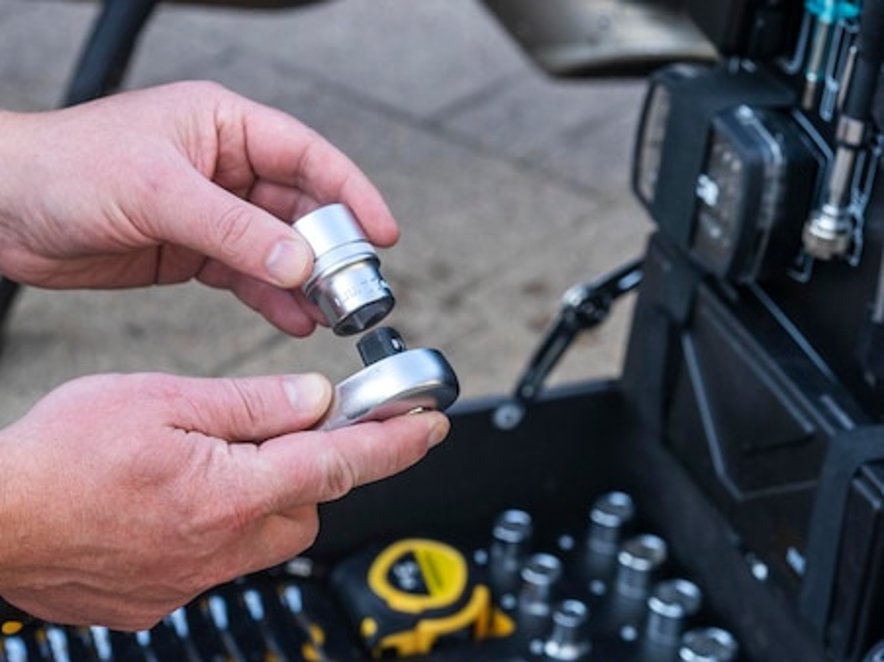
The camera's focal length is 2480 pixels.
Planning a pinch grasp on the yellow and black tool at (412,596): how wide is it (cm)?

7.0 cm.

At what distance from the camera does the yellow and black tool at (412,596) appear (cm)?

110.2 cm.

